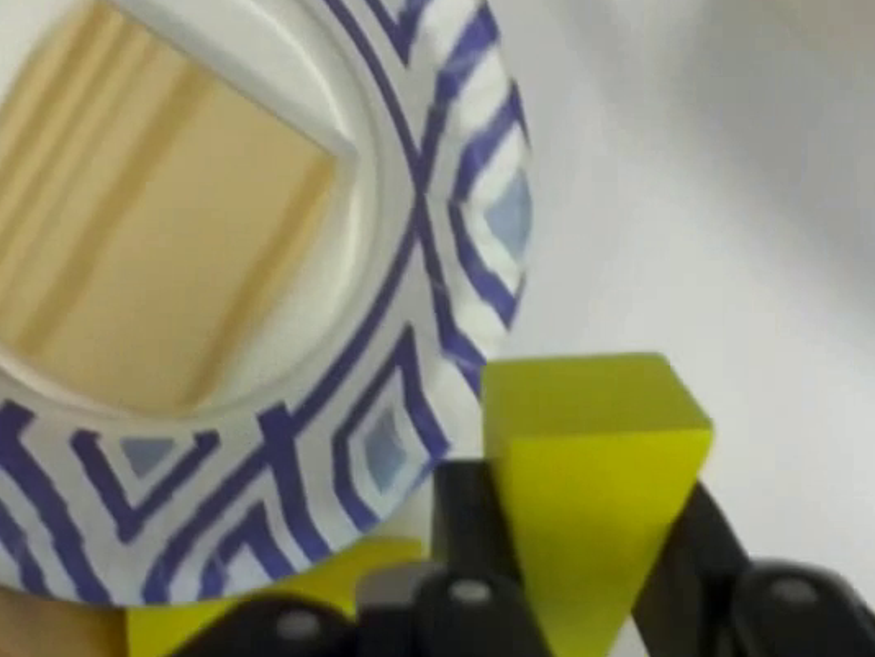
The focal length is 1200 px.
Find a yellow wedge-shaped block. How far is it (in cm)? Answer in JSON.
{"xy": [595, 423], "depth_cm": 14.9}
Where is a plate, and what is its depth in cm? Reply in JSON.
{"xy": [107, 508], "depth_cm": 23.4}
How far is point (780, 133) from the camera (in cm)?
23.9
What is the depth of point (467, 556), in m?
0.139
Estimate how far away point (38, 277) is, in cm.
23.9
